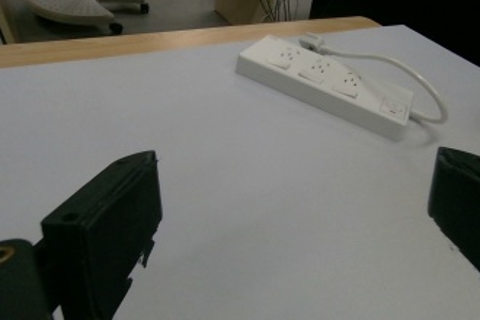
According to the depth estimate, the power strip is 36 cm from the camera.
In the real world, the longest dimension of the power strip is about 21 cm.
